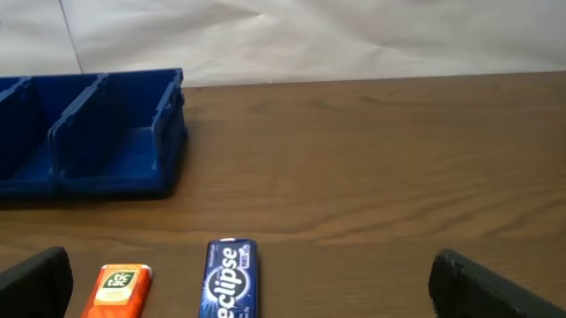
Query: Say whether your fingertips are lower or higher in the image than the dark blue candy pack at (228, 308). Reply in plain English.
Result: The fingertips are higher in the image.
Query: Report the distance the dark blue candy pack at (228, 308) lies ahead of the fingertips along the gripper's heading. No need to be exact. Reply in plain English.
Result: To be level with the dark blue candy pack at (228, 308), the gripper must still advance 0.09 metres.
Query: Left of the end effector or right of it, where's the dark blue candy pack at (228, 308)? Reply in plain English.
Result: To bring the tool in line with the dark blue candy pack at (228, 308), nudge it left.
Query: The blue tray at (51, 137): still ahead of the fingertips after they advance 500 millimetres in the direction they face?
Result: no
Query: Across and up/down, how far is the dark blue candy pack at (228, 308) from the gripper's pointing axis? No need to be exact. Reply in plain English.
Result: The alignment correction needed for the dark blue candy pack at (228, 308) in the gripper frame is 0.02 metres to the left and 0.14 metres down.
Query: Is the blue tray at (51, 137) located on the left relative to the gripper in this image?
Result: yes
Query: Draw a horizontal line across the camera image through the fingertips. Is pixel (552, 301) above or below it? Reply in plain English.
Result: Pixel (552, 301) appears below the fingertips in the camera image.
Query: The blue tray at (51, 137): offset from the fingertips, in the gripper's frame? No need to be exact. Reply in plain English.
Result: In the gripper's frame, the offset from the fingertips to the blue tray at (51, 137) is 0.19 metres to the left, 0.09 metres down and 0.22 metres forward.
